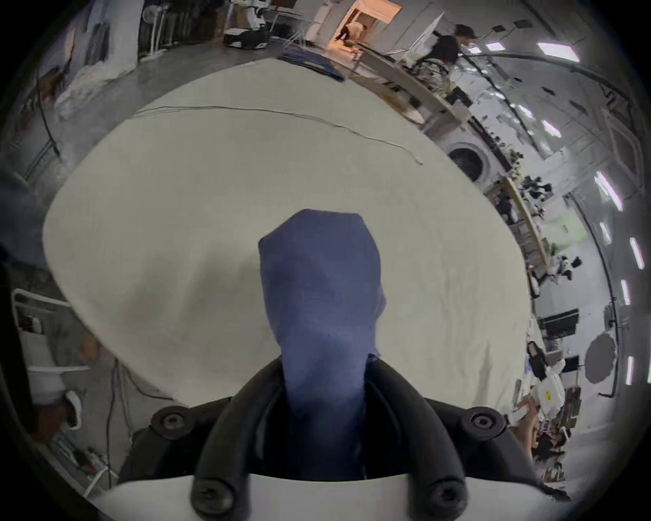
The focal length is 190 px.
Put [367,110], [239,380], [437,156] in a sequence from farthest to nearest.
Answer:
[437,156] → [367,110] → [239,380]

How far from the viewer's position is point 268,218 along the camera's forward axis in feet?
0.787

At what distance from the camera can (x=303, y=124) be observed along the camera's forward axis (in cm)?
33.0

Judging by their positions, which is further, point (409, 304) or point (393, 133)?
point (393, 133)

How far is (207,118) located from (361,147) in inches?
12.92

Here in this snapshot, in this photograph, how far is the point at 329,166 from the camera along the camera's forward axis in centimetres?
31.7

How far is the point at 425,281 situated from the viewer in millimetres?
339

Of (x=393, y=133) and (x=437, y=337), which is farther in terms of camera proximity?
(x=393, y=133)

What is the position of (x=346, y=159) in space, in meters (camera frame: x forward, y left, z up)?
(0.345, -0.040, 0.199)

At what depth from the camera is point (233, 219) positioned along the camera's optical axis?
0.726ft

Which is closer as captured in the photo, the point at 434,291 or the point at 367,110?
the point at 434,291

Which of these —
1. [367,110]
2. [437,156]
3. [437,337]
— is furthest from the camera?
[437,156]

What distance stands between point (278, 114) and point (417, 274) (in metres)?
0.418

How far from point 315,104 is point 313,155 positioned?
0.696 ft

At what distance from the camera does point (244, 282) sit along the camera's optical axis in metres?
0.208

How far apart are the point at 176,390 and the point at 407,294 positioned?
13.95 inches

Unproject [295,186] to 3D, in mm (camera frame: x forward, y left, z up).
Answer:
(272, 45, 112)

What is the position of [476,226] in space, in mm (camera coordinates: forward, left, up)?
(573, -566, 131)

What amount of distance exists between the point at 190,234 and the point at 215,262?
0.047 metres

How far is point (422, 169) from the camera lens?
503 mm

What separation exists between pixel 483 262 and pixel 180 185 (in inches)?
31.20

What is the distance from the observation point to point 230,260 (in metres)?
0.208

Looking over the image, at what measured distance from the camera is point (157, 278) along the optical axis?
0.532 ft
